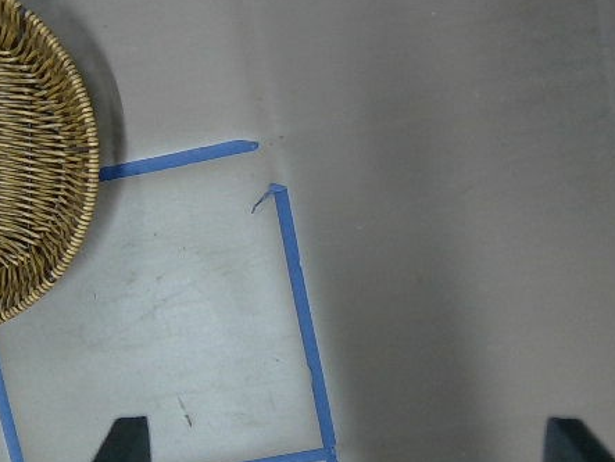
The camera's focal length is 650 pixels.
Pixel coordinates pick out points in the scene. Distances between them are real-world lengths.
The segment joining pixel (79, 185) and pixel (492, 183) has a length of 287mm.
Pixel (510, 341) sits 479mm from the camera.
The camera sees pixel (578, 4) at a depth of 442mm.
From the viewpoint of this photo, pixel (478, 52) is 446mm away.
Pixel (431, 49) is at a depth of 446mm.
